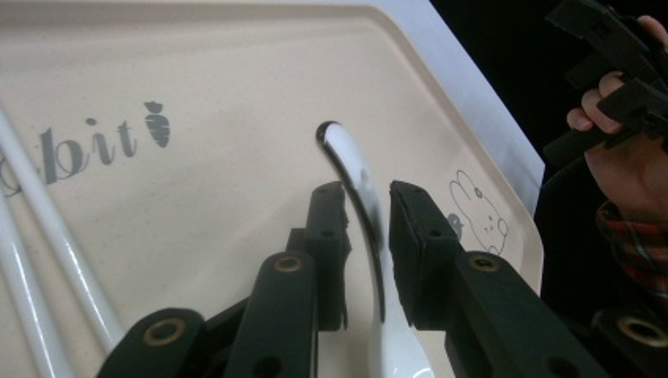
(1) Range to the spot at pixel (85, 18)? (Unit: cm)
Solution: 12 cm
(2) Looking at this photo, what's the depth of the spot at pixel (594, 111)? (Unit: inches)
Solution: 11 in
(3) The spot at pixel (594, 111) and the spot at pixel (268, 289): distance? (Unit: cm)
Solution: 33 cm
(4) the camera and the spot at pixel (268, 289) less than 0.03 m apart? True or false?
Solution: false
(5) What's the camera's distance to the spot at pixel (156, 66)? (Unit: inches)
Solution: 5 in
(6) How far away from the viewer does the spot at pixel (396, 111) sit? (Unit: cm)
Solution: 26 cm
